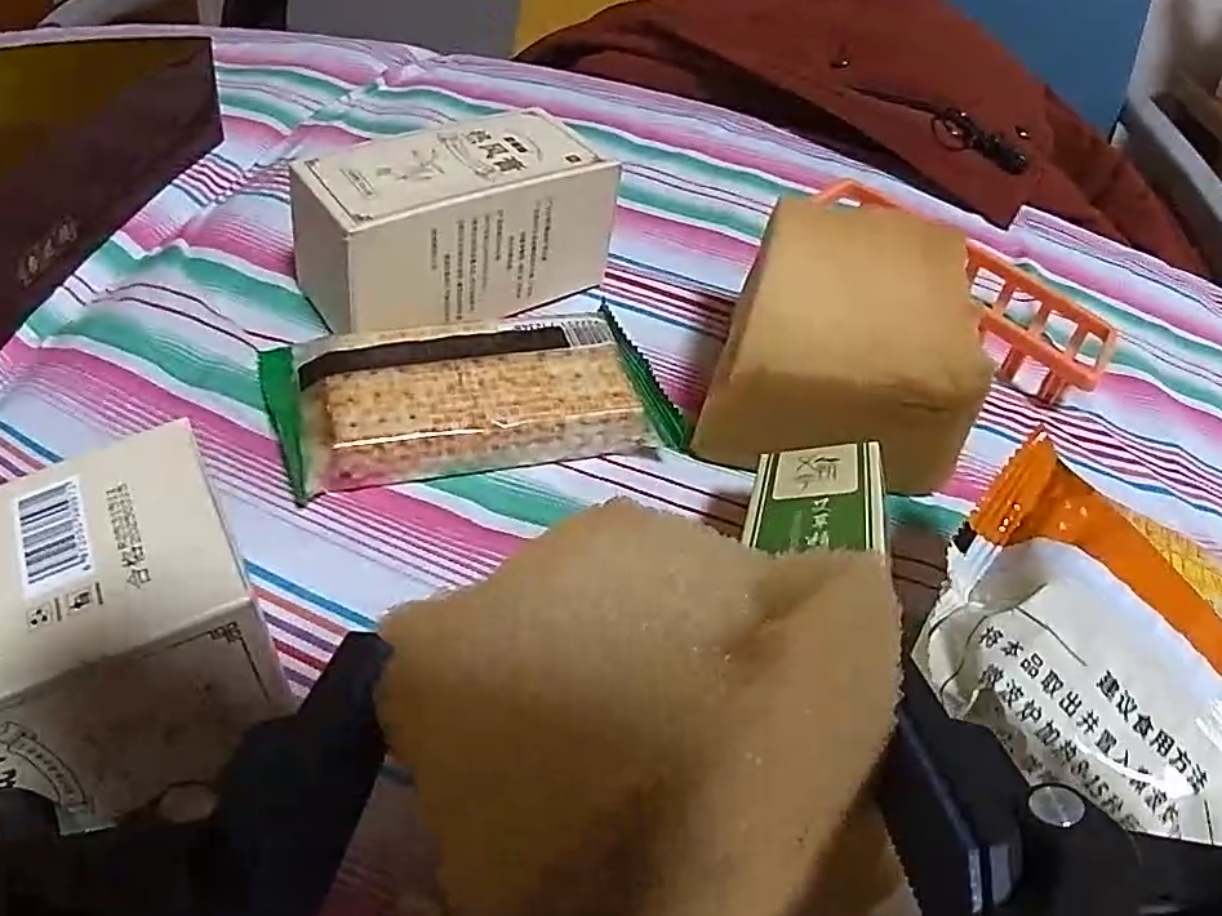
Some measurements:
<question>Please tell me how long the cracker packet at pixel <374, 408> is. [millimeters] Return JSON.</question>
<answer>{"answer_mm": 107}</answer>
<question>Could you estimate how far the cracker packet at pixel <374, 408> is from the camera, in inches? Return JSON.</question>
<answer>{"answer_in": 7.9}</answer>
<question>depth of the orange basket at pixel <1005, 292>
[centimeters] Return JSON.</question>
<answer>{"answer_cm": 30.6}</answer>
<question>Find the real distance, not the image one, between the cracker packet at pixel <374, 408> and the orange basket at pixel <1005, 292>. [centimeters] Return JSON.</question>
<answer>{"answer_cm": 25.7}</answer>
